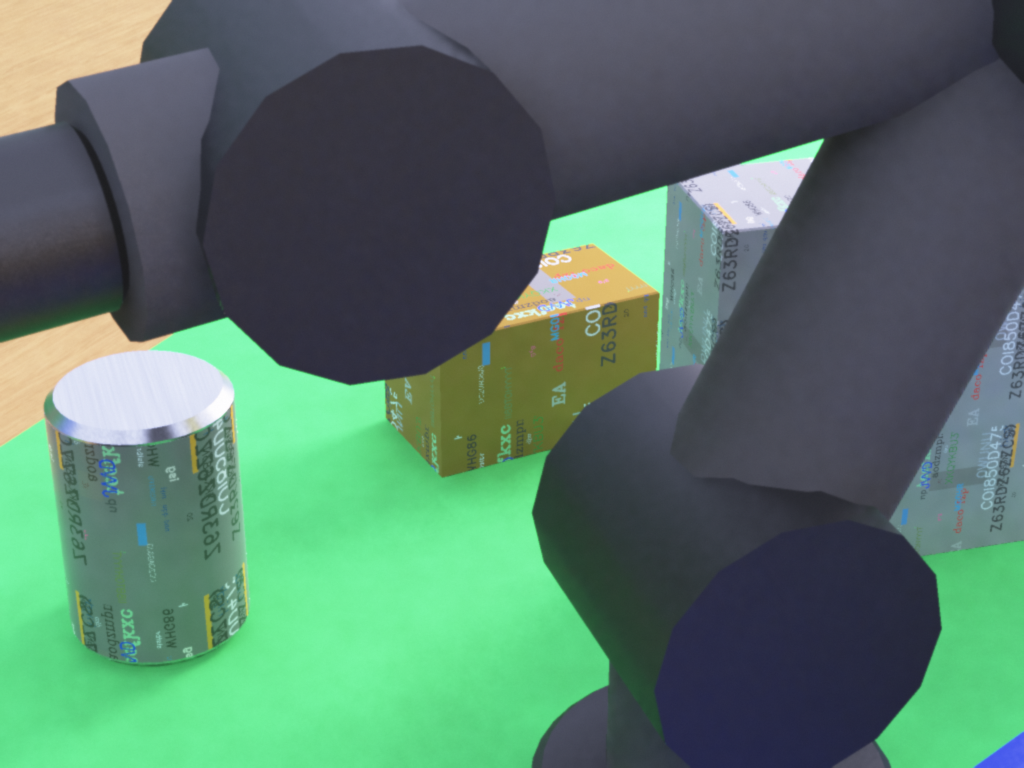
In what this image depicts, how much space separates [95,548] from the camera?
2.465 feet

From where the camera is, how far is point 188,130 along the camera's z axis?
19.84 inches

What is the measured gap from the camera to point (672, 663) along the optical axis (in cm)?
56.8

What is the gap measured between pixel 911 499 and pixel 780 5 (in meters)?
0.361

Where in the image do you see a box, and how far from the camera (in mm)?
(532, 366), 906 mm

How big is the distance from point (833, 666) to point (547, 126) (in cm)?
19.3

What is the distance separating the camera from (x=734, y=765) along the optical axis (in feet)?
1.955

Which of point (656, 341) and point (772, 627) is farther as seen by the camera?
point (656, 341)

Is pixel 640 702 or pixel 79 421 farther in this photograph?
pixel 79 421

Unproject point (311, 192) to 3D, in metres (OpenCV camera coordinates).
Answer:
(-0.052, -0.050, 0.501)

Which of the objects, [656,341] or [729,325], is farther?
[656,341]

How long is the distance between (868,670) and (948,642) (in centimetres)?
21.1

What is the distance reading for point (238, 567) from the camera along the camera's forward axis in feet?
2.570

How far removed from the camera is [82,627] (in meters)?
0.779

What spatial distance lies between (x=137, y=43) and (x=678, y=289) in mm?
3641

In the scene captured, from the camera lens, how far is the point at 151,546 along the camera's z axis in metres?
0.747

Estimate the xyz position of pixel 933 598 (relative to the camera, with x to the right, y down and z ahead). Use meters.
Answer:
(0.130, 0.066, 0.593)

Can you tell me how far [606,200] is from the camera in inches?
21.68
